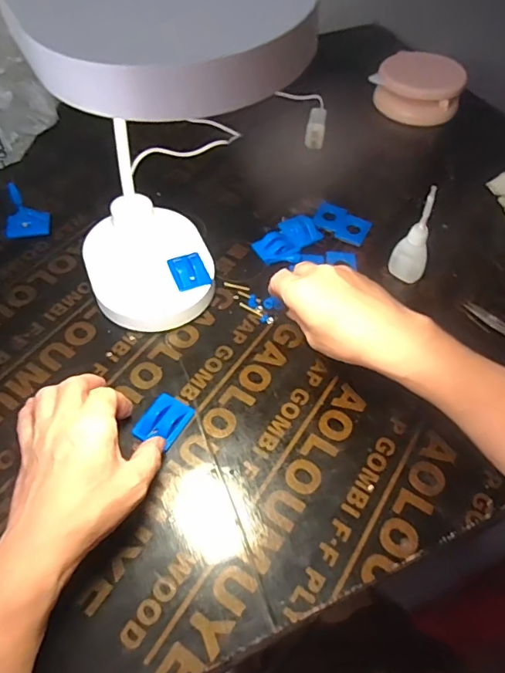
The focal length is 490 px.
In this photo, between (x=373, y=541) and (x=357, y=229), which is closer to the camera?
(x=373, y=541)

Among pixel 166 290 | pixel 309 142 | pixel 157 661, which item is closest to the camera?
pixel 157 661

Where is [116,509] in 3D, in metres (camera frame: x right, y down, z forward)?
(-0.087, 0.110, 0.309)

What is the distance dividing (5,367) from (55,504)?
19.0 cm

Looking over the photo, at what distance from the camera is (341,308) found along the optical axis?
36.8 cm

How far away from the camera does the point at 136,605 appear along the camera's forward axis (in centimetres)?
32.6

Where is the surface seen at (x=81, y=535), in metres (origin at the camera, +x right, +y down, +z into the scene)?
(-0.103, 0.120, 0.293)

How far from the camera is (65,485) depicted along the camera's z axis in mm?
301

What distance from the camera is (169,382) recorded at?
43.1 centimetres

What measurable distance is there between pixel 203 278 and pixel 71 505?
0.802 ft

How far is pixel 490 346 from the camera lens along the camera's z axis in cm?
46.3

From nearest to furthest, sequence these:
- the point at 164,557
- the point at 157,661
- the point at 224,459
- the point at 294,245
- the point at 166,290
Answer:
1. the point at 157,661
2. the point at 164,557
3. the point at 224,459
4. the point at 166,290
5. the point at 294,245

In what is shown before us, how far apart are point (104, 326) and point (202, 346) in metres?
0.10

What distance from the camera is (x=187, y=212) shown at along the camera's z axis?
0.57 meters

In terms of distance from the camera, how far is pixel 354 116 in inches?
27.46

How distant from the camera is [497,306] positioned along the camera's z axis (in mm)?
492

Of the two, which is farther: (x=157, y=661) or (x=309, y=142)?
(x=309, y=142)

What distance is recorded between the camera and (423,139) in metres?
0.68

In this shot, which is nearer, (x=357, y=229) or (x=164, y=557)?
(x=164, y=557)

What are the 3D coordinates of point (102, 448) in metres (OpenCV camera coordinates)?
(-0.099, 0.073, 0.319)

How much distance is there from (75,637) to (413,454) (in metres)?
0.28

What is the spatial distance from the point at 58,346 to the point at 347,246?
1.067 feet

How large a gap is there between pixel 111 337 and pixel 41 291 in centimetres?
10.0
